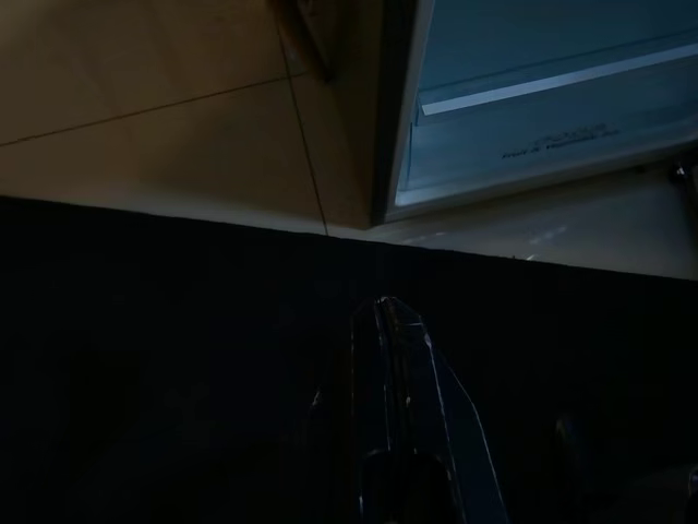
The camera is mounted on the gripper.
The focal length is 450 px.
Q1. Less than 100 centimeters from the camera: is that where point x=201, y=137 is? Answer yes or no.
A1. yes

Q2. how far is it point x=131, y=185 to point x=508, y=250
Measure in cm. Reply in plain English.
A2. The distance separating point x=131, y=185 and point x=508, y=250 is roughly 65.6 centimeters.

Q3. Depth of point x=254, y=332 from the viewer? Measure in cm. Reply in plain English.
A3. The depth of point x=254, y=332 is 68.7 centimeters.

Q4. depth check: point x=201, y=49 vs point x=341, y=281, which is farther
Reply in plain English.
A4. Of point x=201, y=49 and point x=341, y=281, the camera is farther from point x=201, y=49.

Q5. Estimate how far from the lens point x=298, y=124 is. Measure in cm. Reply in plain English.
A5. Judging by eye, point x=298, y=124 is 78.9 centimeters from the camera.

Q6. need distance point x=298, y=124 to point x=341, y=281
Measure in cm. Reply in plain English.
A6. The actual distance between point x=298, y=124 and point x=341, y=281 is close to 29.5 centimeters.

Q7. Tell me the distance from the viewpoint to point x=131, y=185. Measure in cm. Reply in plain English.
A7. Point x=131, y=185 is at a depth of 78.6 centimeters.

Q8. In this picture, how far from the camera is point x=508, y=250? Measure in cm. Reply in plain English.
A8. The estimated depth of point x=508, y=250 from the camera is 71.0 centimeters.

